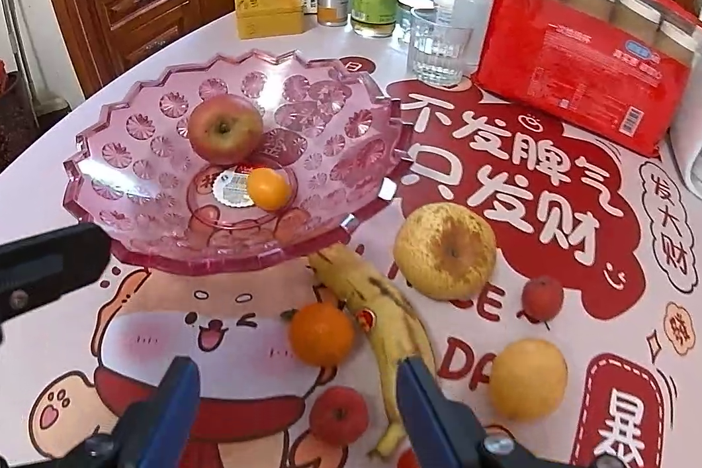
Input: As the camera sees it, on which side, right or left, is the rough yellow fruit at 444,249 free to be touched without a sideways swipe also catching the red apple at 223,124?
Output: right
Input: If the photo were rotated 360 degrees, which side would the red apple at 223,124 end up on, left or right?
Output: left
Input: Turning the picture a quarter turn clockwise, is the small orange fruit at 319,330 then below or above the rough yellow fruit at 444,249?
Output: above
